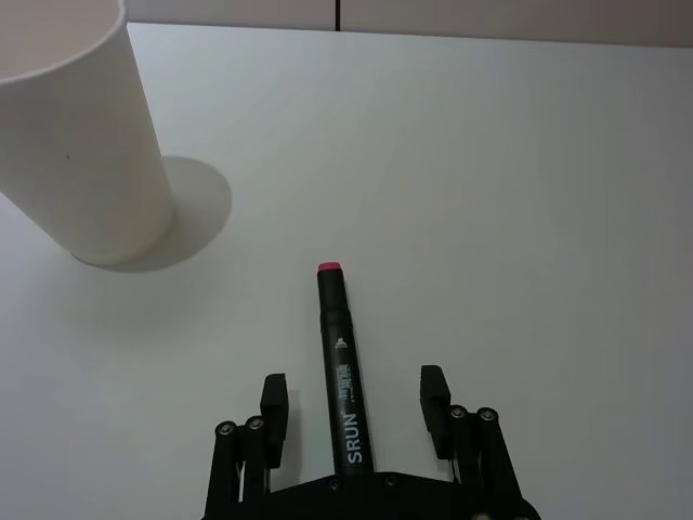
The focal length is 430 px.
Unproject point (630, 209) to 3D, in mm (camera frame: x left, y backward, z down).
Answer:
(-185, -273, -33)

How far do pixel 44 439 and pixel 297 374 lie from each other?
4.59 inches

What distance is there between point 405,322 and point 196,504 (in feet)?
0.42

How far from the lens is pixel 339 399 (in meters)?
0.19

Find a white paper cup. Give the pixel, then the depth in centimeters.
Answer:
(76, 151), 16.6 centimeters

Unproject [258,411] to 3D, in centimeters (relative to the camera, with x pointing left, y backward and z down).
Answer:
(4.0, -19.8, 7.0)

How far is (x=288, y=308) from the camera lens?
0.23m

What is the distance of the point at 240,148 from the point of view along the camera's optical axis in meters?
0.30

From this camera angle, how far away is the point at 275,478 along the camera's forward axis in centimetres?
18.4

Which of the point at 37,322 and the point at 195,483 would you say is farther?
the point at 37,322

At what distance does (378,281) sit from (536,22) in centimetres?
29.2

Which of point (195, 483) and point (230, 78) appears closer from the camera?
point (195, 483)

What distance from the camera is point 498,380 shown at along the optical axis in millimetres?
209

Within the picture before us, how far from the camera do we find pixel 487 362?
8.43 inches

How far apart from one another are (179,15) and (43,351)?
1.038 feet

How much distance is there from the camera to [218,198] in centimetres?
27.0

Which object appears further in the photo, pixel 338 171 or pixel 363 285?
pixel 338 171

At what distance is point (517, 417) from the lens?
0.653 feet
